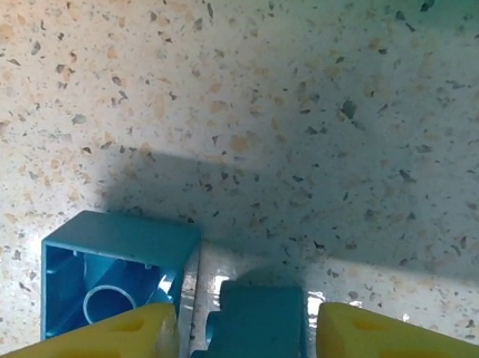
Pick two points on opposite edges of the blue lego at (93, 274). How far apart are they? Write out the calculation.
True size ≈ 3.4 cm
Opposite edges: (42, 274), (182, 274)
Apparent size = 182 - 42 = 140 px
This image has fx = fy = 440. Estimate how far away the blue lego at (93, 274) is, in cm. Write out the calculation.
Depth = focal length * true size / apparent size = 440 * 3.4 / 140 = 10.7 cm
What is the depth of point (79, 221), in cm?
11.1
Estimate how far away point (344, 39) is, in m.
0.098
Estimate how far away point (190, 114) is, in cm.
10.8
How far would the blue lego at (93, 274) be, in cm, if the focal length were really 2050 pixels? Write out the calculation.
Depth = focal length * true size / apparent size = 2050 * 3.4 / 140 = 49.8 cm
